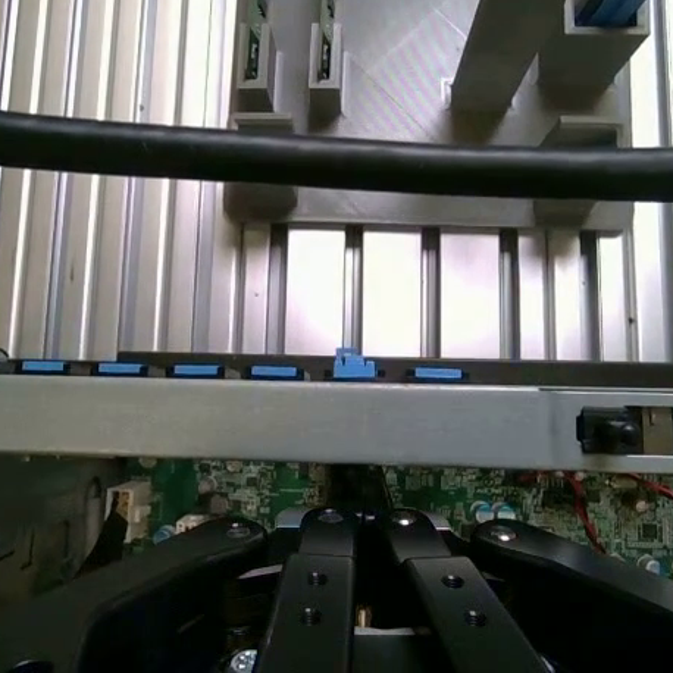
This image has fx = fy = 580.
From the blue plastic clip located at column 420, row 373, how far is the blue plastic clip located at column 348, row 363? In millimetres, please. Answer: ~21 mm
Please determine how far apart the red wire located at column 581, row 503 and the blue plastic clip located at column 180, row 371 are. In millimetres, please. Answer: ~202 mm
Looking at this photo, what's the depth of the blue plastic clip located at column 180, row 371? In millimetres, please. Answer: ~143 mm
